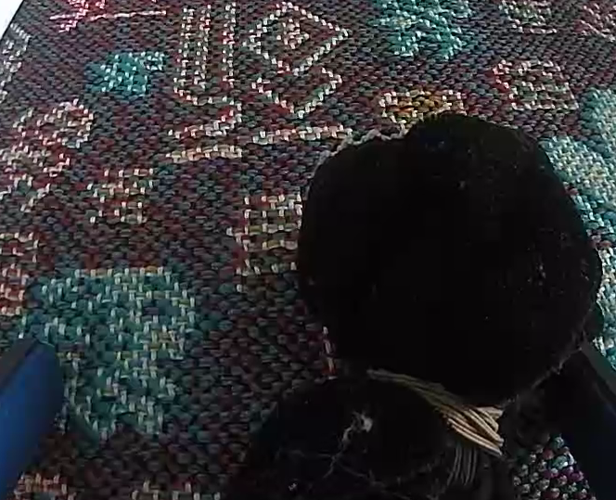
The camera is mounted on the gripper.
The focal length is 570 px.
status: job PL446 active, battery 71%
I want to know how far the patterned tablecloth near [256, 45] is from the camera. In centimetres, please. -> 16.3 cm
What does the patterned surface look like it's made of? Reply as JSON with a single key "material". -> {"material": "woven fabric"}
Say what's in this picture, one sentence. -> A dark, rounded, fuzzy-looking object with a tan band near its lower end is on a colorful woven cloth, with gripper fingers at the lower edges.
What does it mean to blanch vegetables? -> Boil briefly, then cool in ice water
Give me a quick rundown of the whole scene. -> Most of the view is a woven textile with teal, red and cream motifs on a dark background. A black, soft-looking object sits right of center, with a tan band between its round upper part and another dark part below. Blue and dark gripper fingers show at the left and right edges.
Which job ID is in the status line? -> PL446
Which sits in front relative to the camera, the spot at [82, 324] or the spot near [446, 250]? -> the spot near [446, 250]
